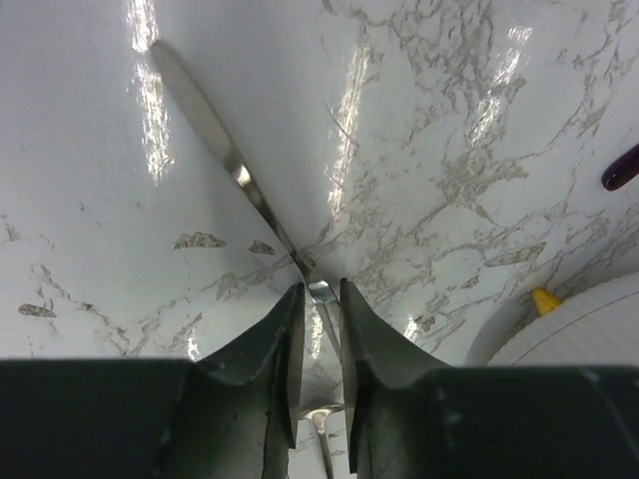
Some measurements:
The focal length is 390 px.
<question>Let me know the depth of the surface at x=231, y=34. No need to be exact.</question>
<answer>9 centimeters</answer>
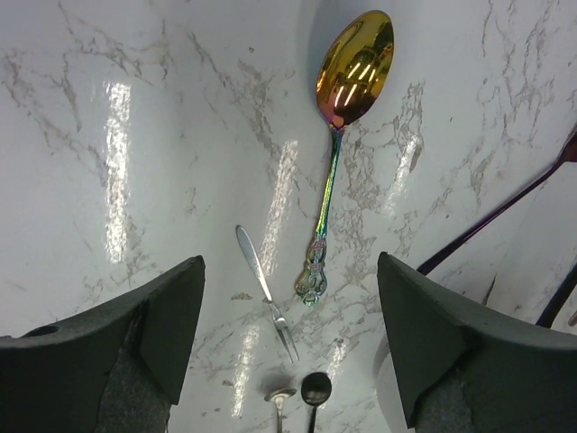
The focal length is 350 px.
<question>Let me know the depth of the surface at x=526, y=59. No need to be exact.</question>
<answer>24 centimeters</answer>
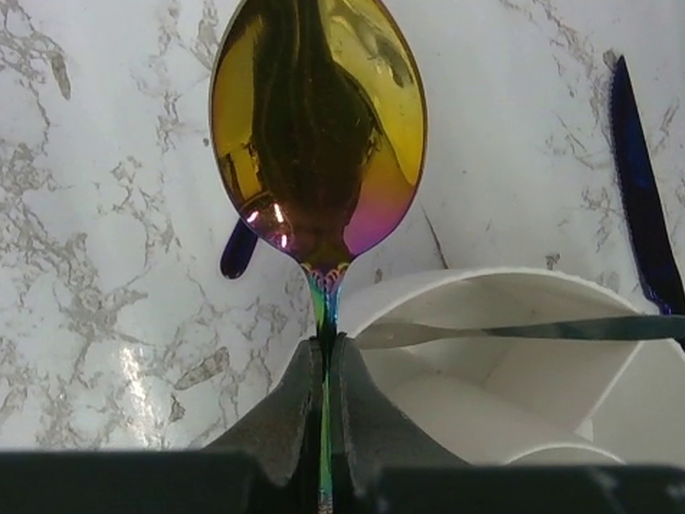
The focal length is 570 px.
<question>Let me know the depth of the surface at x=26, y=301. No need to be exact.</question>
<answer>23 centimeters</answer>
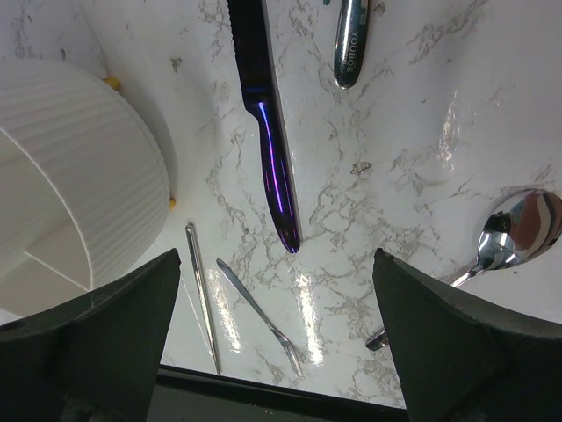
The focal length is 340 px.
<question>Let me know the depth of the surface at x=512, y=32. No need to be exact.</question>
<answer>15 centimeters</answer>
